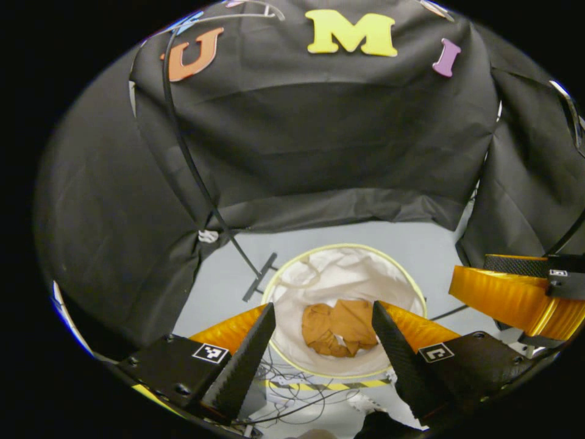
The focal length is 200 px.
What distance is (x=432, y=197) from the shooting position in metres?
0.906

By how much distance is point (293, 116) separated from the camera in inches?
25.99

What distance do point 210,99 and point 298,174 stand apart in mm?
569

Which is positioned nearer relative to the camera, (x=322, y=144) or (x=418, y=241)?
(x=322, y=144)

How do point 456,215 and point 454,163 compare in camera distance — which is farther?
point 456,215

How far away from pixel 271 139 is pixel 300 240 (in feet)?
2.201

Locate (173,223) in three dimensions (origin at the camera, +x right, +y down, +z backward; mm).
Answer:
(-675, 20, -959)

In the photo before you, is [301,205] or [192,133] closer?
[192,133]

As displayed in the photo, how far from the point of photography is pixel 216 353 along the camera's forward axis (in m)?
0.072

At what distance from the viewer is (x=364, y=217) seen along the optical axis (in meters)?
1.104

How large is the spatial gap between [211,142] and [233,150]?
0.112 metres

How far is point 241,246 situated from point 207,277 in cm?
32.5

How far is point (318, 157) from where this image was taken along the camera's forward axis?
822mm

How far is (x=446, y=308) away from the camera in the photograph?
642 mm

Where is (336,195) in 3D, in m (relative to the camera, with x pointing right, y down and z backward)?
(0.231, -0.149, -1.040)

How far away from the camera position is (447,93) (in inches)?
17.03

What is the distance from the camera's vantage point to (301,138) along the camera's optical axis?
74.1 centimetres
